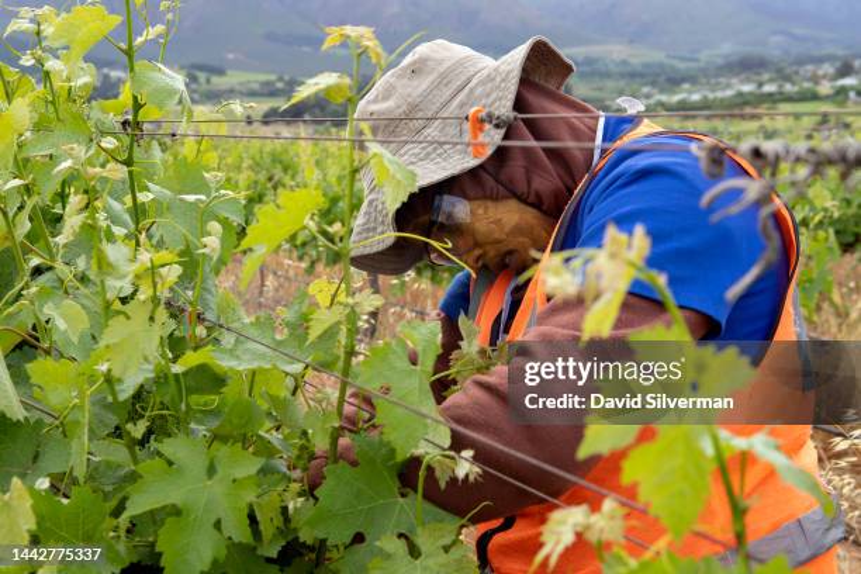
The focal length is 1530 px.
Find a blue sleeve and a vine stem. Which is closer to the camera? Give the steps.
Blue sleeve: at (671, 224), depth ~ 156.0 cm
Vine stem: at (348, 273), depth ~ 140.7 cm
Comparison: 140.7 < 156.0
Closer: vine stem
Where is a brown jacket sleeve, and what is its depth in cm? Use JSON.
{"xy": [509, 435], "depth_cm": 156.0}
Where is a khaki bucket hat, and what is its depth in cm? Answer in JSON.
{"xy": [441, 99], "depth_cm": 182.9}
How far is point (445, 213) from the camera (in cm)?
182.6
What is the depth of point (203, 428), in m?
1.56
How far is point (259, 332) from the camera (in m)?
1.52
